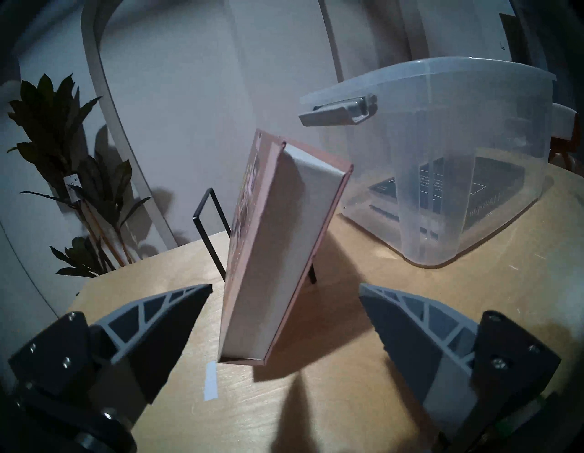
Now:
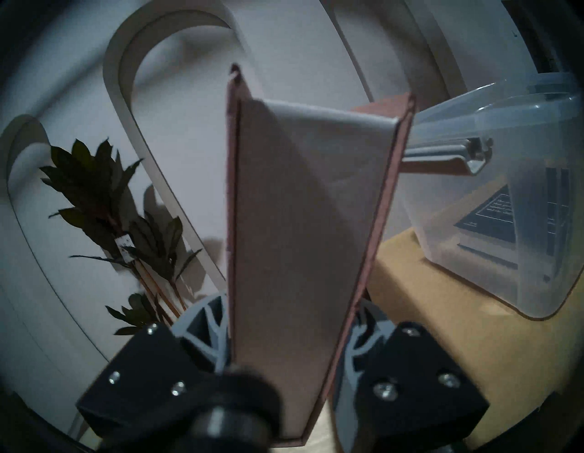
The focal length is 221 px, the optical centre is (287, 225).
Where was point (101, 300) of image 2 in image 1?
[46, 239]
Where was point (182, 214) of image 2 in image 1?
[133, 158]
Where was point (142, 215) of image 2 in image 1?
[93, 155]
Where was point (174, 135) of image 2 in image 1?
[136, 77]
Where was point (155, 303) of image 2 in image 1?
[97, 247]
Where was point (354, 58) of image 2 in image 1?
[332, 32]
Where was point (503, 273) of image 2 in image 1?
[389, 220]
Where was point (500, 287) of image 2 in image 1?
[388, 233]
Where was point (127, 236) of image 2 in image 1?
[75, 175]
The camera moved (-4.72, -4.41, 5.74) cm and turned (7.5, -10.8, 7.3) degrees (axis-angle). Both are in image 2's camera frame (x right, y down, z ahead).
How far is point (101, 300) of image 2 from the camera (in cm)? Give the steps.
Same point in image 1: (46, 239)
Lens distortion: too large to triangulate
Estimated depth ≈ 138.7 cm
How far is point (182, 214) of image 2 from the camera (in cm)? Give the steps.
Same point in image 1: (133, 158)
Lens distortion: too large to triangulate
Estimated depth ≈ 132.9 cm
